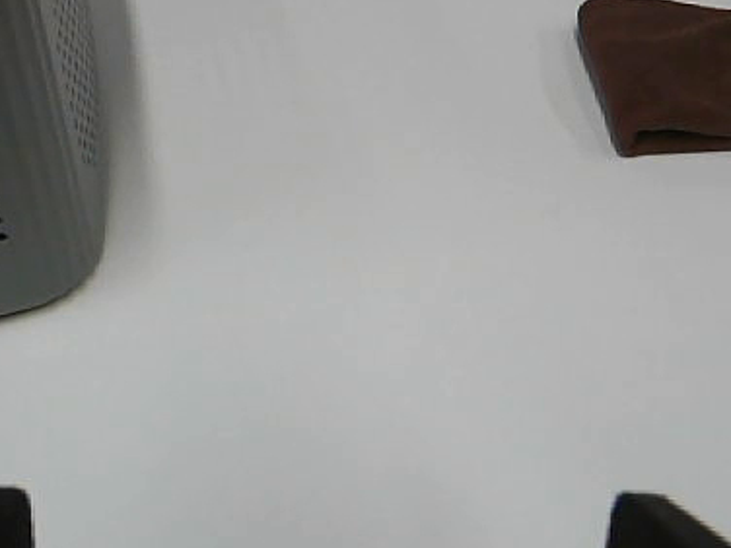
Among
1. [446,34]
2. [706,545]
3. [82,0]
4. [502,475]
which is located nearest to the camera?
[706,545]

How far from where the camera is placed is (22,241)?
42.5 cm

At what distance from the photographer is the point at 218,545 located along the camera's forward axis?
0.384 metres

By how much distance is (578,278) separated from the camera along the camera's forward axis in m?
0.489

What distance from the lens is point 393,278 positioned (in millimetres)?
486

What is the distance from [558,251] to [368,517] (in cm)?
18.5

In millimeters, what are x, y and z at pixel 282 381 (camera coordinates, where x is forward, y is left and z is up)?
(440, 38, -50)

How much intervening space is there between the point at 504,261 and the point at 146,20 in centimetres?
30.2

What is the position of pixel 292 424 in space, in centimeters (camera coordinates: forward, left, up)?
(42.4, 3.2, -6.7)

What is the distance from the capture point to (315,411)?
1.409 ft

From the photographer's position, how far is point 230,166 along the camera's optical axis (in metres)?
0.540

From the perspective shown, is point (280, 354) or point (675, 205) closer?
point (280, 354)

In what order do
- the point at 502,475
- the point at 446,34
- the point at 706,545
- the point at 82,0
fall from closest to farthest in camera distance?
the point at 706,545 < the point at 502,475 < the point at 82,0 < the point at 446,34

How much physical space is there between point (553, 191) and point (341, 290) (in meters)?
0.137

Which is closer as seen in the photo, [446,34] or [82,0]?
[82,0]

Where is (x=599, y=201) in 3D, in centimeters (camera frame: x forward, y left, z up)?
(52.8, -12.6, 3.9)

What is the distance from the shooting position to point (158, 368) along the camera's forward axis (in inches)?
17.44

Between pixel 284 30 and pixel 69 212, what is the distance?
9.80 inches

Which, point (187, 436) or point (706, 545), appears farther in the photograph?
point (187, 436)

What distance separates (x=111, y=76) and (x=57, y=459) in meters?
0.275

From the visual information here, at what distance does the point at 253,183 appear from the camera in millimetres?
531

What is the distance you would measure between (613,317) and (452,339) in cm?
8.1

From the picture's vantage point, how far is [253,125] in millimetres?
565
